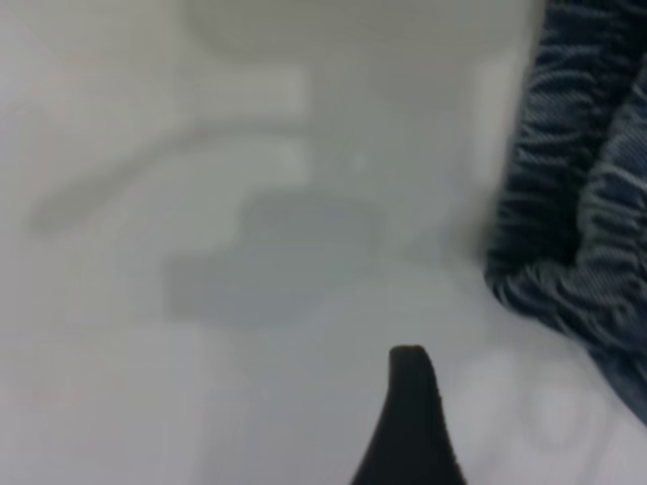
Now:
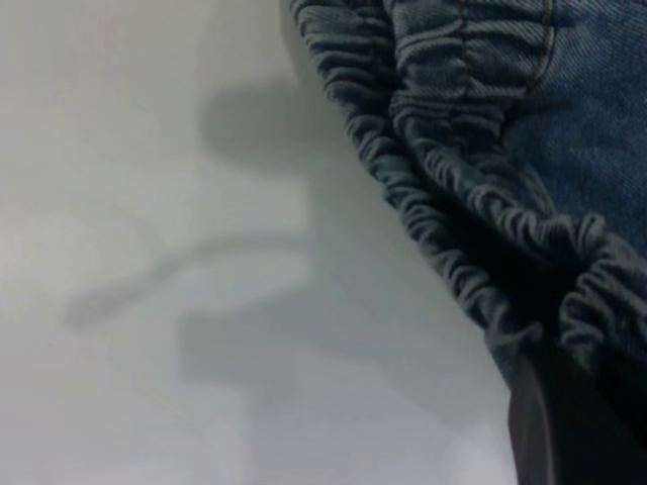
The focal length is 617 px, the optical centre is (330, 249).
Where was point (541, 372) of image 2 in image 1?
on the gripper
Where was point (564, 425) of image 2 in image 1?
on the gripper
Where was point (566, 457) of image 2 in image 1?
on the gripper
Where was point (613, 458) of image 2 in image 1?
on the gripper
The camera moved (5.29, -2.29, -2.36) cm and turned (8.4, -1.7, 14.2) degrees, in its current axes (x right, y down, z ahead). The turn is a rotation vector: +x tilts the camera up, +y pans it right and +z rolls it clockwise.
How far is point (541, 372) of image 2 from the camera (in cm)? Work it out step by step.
In image 1: it moves with the camera, so can't triangulate
Depth by eye ≈ 11.0 cm
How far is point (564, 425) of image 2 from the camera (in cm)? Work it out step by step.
In image 1: it moves with the camera, so can't triangulate
Depth by eye ≈ 9.3 cm
